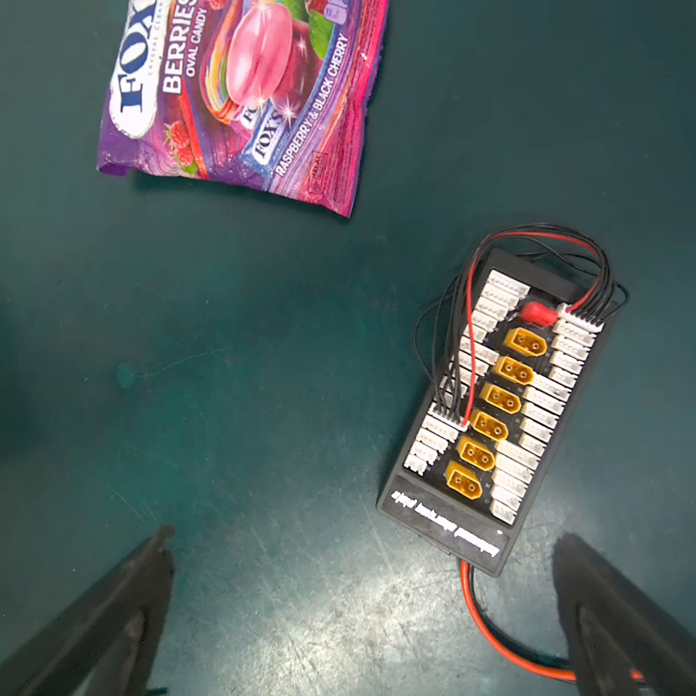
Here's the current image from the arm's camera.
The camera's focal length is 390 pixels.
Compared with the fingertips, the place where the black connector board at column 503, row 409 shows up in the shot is higher.
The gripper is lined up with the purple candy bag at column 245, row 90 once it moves 2.3 inches left and 4.0 inches up.
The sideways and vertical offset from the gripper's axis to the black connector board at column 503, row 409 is 2.8 inches right and 1.1 inches down.
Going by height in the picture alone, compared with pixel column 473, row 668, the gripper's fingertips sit higher.
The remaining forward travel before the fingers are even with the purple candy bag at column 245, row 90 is 6.9 inches.
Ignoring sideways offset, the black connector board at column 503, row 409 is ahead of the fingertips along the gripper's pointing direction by 3.6 inches.
